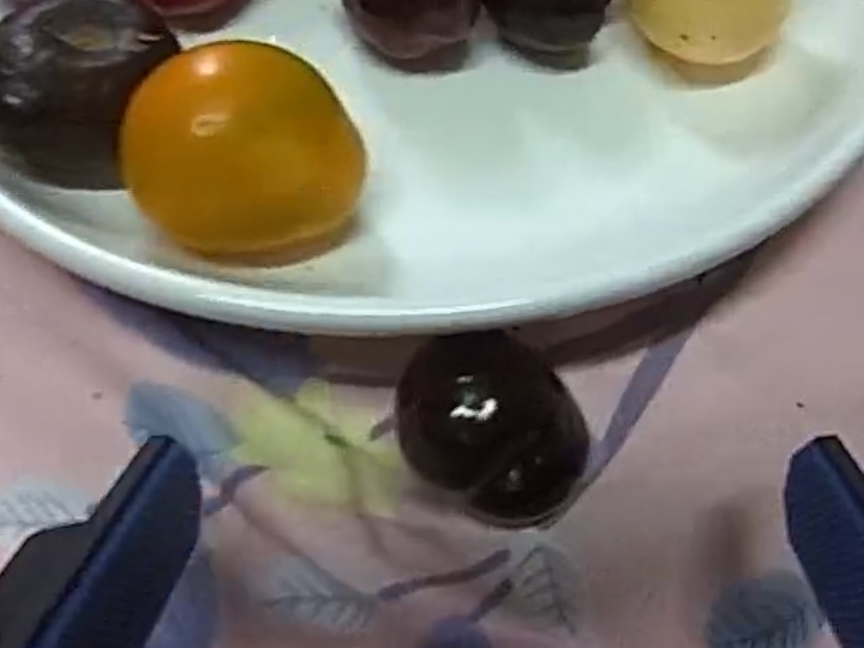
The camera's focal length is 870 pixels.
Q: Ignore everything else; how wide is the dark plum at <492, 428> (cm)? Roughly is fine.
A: 3 cm
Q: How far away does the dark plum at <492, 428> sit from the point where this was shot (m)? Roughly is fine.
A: 0.12 m
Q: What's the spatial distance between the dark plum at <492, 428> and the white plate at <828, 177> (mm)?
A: 72 mm
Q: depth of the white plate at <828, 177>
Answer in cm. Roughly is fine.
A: 14 cm
